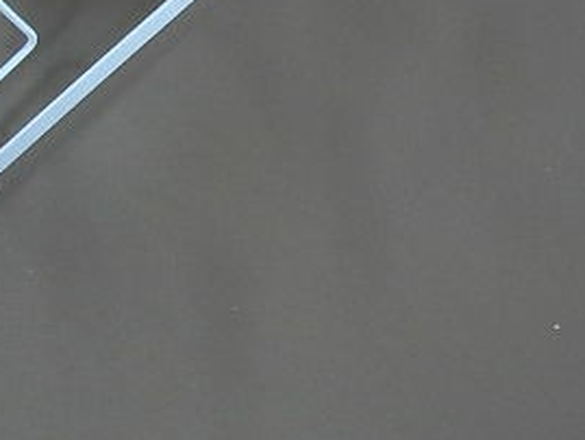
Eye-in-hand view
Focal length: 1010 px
- Let me know the depth of pixel (x=516, y=123). Reply in plain English.
- The distance between the lens and pixel (x=516, y=123) is 391 millimeters.
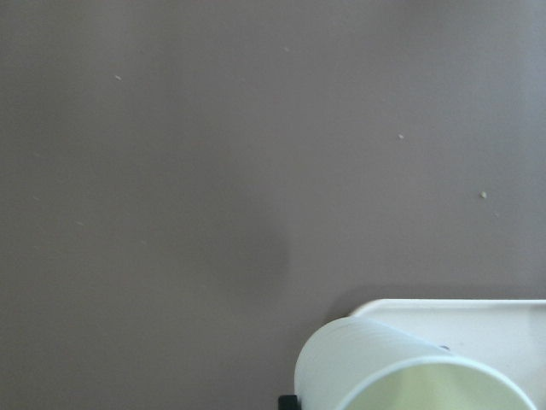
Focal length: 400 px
- Let me know the depth of pixel (x=510, y=285). Reply in plain English.
- The distance between the lens and pixel (x=510, y=285) is 300 millimeters.
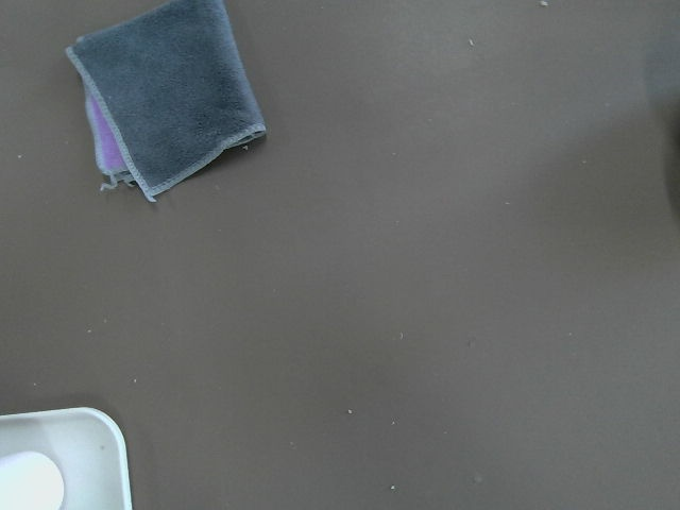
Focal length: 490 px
- Let me know the depth of pixel (x=291, y=333). Reply in plain English.
- The distance between the lens and pixel (x=291, y=333) is 361 millimeters.
